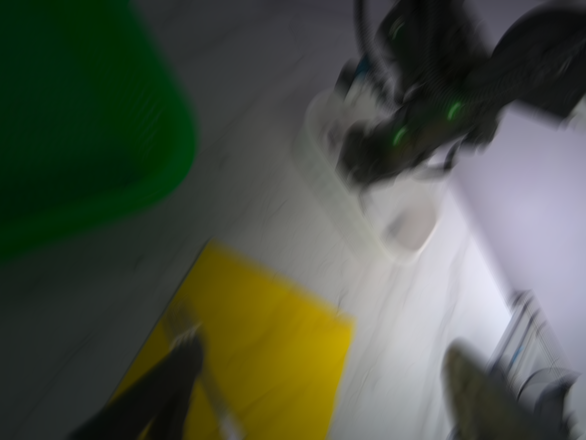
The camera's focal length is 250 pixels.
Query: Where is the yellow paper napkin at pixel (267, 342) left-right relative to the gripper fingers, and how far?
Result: left: 5.7 cm
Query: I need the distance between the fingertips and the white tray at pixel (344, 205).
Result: ~25.2 cm
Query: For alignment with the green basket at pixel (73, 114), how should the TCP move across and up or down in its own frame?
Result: left: 23.3 cm, up: 6.4 cm
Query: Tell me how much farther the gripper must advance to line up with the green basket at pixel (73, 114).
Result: ~19.1 cm
